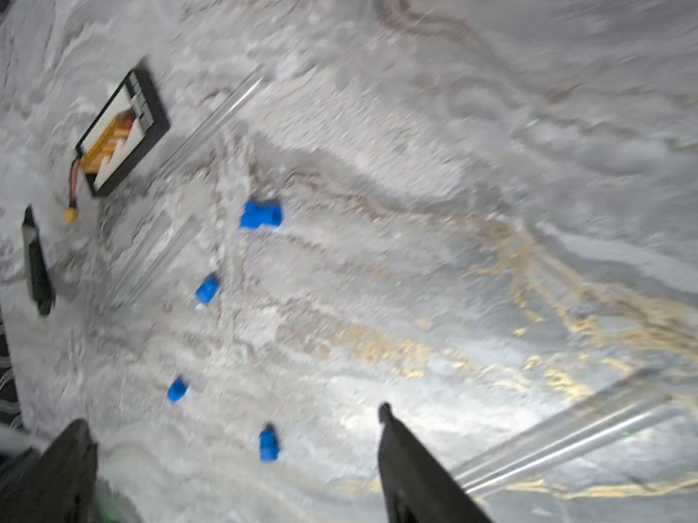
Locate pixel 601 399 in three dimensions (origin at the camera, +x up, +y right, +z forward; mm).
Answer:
(-66, 126, 264)

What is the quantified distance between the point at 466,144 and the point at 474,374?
0.132 meters

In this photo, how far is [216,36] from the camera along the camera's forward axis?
323 mm

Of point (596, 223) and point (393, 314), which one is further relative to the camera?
point (393, 314)

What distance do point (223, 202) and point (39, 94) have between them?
0.367 m

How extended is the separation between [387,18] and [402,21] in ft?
0.035

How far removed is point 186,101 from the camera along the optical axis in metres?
0.350

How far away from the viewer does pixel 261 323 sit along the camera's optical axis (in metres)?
0.353

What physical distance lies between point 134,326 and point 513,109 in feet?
1.355

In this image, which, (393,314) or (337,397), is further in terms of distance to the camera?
(337,397)

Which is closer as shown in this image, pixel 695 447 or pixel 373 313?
pixel 695 447

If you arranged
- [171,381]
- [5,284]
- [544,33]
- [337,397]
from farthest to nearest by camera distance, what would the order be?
[5,284] → [171,381] → [337,397] → [544,33]

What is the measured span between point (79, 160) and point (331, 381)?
14.62 inches

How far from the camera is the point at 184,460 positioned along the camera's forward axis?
0.426 m

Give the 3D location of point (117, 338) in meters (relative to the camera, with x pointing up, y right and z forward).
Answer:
(-0.090, -0.281, 0.450)

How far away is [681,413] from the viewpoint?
0.826 feet

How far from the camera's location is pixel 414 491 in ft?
0.296

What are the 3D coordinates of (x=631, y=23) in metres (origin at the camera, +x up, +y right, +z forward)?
(0.109, 0.131, 0.227)

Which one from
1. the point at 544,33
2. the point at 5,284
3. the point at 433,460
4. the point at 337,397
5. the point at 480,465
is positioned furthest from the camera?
the point at 5,284

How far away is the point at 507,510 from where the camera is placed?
295mm

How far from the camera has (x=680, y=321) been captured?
24.4cm

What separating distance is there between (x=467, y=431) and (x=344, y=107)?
0.705 feet

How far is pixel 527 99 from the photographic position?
248 millimetres
